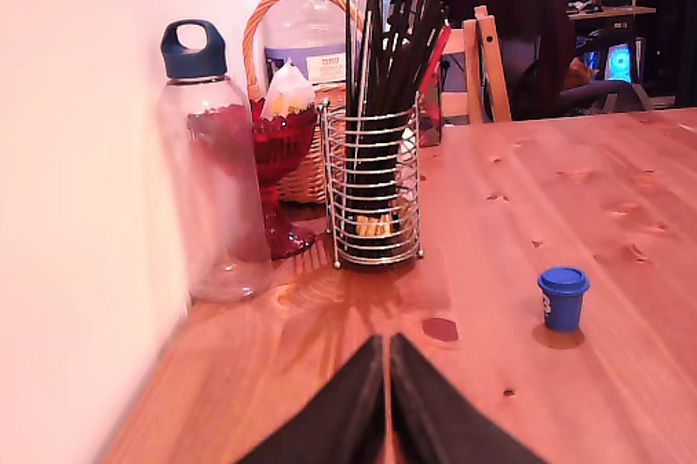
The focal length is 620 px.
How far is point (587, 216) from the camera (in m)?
0.759
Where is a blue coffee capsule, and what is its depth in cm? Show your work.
Position in the image: (562, 298)
Endpoints: (563, 266), (563, 332)
Apparent span = 332 − 266 = 66 px
Physical span ≈ 5.5 cm
Distance from the camera = focal length × physical span / apparent span = 620 × 5.5 / 66 = 51.7 cm
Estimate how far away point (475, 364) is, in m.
0.461
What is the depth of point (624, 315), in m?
0.528
